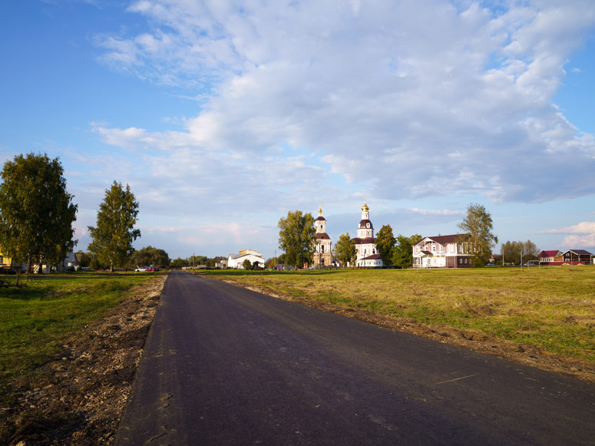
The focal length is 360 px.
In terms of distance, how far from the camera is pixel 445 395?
5430mm

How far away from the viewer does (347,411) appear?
4.80m

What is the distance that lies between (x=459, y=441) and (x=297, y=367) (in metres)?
3.45

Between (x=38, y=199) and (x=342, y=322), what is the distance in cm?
4882

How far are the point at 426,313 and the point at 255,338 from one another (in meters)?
8.57

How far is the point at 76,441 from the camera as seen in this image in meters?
4.16

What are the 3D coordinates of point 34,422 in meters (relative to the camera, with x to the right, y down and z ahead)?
(-3.34, 2.54, 4.60)

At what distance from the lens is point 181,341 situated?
9384mm

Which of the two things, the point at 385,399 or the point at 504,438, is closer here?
the point at 504,438

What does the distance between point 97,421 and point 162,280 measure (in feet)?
138

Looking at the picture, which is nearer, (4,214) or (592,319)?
(592,319)

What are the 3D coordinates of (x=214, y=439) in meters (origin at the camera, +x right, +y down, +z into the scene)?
(-0.92, 2.41, 4.03)

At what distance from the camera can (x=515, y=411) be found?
16.0ft

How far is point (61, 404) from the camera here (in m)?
5.40

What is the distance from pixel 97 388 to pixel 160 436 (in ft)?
8.97

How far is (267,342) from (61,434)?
5256mm

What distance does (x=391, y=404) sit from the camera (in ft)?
16.5

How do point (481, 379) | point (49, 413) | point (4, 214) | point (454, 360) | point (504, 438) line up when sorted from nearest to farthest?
point (504, 438), point (49, 413), point (481, 379), point (454, 360), point (4, 214)

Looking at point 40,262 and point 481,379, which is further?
point 40,262

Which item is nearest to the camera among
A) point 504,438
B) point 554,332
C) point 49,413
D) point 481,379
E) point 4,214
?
point 504,438

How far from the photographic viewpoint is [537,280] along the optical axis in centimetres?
3602

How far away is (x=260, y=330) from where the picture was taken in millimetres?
10847

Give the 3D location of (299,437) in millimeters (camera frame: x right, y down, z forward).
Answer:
(17, 2416, 4088)
